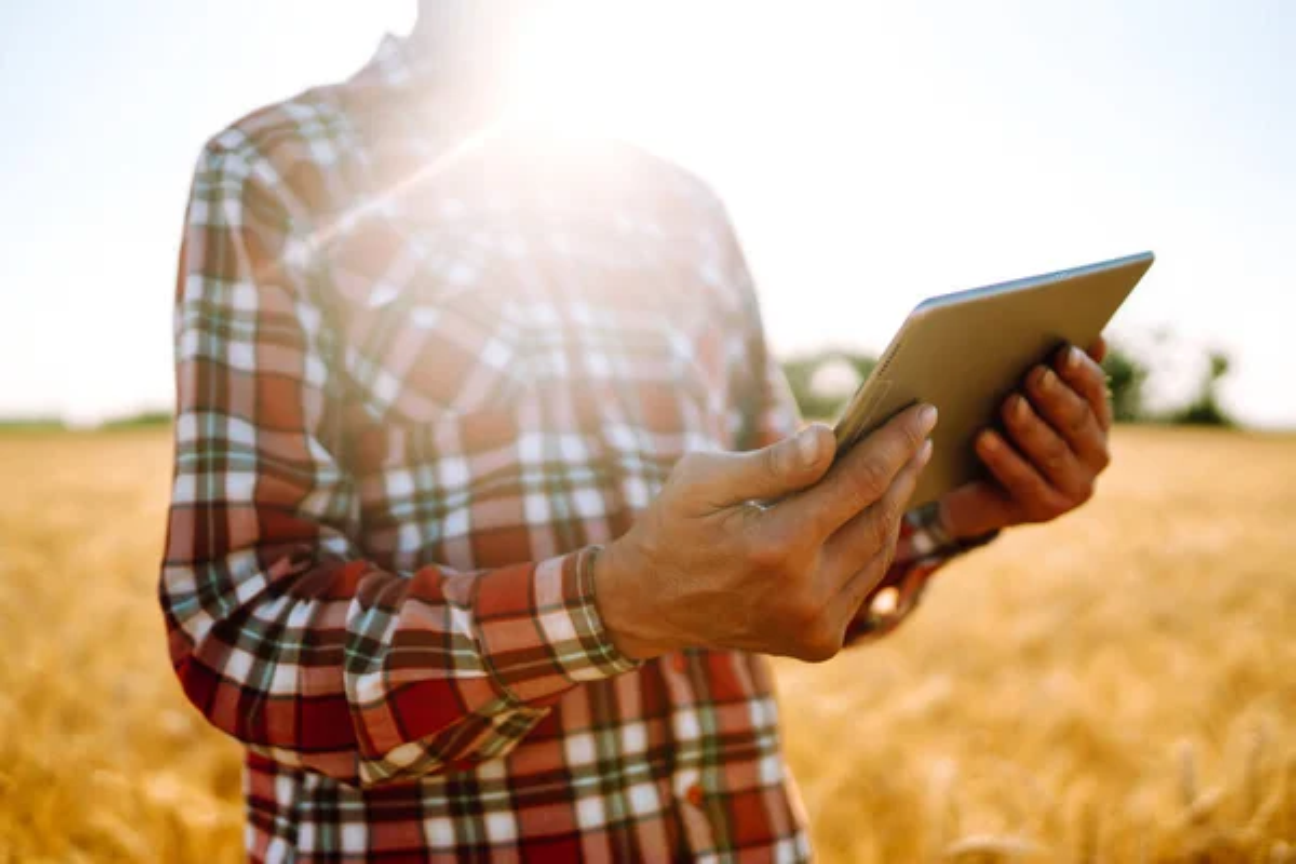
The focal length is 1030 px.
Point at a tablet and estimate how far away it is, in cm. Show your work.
Position in the image: (981, 357)
Opposite edges: (839, 452), (1150, 253)
Apparent size = √((1150 − 839)² + (452 − 253)²) = 369 px
Actual size ≈ 20.0 cm
Depth = focal length × actual size / apparent size = 1030 × 20.0 / 369 = 55.8 cm
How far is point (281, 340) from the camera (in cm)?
56.0
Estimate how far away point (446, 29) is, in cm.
70.5
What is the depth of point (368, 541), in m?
0.62
